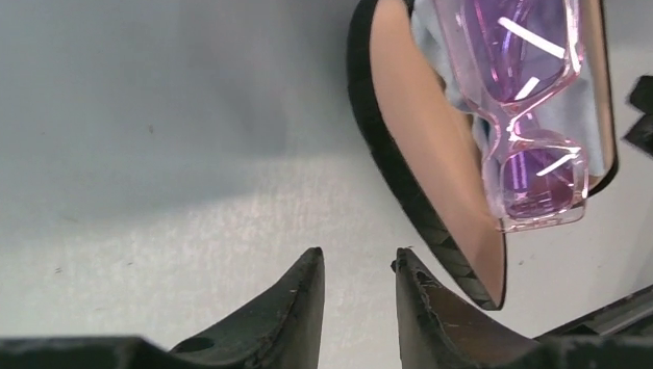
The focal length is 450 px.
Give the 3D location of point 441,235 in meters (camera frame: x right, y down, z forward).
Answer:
(0.042, 0.019, 0.160)

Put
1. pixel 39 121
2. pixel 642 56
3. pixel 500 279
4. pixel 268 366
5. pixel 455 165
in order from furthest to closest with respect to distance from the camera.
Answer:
pixel 642 56 → pixel 500 279 → pixel 455 165 → pixel 39 121 → pixel 268 366

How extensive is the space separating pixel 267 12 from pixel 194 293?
103mm

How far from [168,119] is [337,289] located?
110 mm

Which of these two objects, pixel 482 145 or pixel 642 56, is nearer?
pixel 482 145

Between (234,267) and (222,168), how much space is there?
42 mm

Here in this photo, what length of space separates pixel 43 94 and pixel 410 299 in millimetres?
108

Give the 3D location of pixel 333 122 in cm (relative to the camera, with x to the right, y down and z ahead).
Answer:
(0.3, -2.4, 17.2)

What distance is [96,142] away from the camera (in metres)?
0.13

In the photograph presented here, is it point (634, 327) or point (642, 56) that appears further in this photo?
point (634, 327)

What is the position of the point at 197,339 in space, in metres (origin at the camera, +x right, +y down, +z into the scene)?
(-0.022, 0.027, 0.078)

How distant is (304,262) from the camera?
0.13 meters

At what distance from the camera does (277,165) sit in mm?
167

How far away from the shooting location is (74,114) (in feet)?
0.42

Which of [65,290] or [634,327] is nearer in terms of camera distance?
[65,290]

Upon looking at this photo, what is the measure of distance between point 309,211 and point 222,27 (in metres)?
0.08

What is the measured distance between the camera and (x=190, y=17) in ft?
0.44

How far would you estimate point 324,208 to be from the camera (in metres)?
0.19

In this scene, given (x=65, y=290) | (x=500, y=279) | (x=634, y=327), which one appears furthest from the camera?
(x=634, y=327)

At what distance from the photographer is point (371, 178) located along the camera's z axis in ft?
0.63

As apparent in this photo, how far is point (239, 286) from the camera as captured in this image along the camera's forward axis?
0.588ft

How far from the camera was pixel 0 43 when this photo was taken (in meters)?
0.12

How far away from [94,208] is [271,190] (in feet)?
0.19
